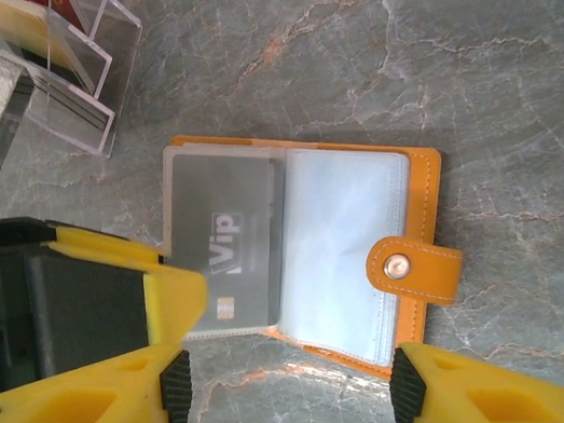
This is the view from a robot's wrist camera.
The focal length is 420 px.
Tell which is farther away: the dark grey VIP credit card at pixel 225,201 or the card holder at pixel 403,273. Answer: The dark grey VIP credit card is deeper.
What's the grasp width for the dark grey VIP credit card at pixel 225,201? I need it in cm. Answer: My estimate is 5.3 cm.
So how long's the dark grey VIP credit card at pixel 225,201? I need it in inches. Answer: That's around 3.3 in.
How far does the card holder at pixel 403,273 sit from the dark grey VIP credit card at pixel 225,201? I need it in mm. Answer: Best guess: 89 mm.
